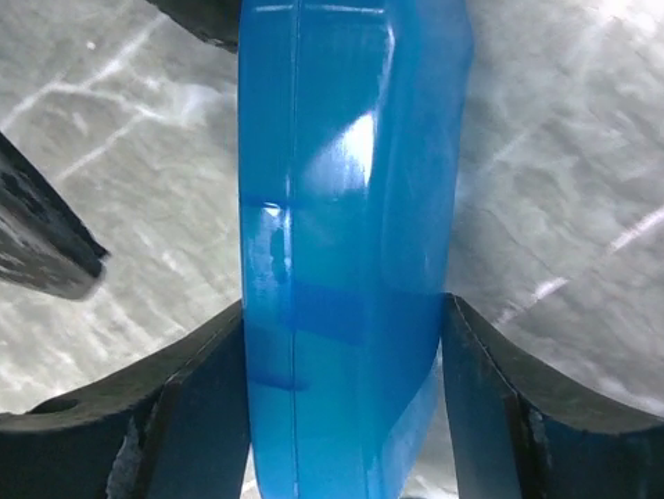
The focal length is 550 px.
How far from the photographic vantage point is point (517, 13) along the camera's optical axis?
0.413 feet

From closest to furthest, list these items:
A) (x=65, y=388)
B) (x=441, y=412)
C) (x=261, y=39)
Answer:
1. (x=261, y=39)
2. (x=441, y=412)
3. (x=65, y=388)

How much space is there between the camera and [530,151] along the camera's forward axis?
13.5 centimetres

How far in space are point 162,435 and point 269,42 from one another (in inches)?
2.70

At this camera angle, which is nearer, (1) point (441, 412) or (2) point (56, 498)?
(2) point (56, 498)

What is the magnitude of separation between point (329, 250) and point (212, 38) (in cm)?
6.3

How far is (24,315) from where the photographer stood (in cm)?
26.3

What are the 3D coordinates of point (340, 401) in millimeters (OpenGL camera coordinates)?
(2, -33, -118)

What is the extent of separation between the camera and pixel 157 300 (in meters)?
0.22

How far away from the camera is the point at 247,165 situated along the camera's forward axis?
0.11m

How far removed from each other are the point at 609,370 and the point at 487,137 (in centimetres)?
7.1

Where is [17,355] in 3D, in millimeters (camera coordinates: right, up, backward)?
(-154, -52, -278)

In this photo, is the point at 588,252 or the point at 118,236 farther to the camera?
the point at 118,236

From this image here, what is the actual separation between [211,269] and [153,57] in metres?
0.07

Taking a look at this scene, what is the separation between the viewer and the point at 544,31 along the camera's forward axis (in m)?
0.12

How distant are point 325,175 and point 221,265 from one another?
0.10m

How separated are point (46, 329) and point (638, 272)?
246 millimetres

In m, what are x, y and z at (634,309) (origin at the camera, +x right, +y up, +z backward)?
(0.078, -0.016, -0.134)

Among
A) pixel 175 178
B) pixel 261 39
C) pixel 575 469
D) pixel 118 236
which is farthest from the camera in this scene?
pixel 118 236

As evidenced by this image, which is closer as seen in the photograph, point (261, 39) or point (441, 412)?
point (261, 39)

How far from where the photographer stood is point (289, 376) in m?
0.12

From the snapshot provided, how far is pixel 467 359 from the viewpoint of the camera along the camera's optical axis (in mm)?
101

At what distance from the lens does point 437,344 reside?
14.1 centimetres
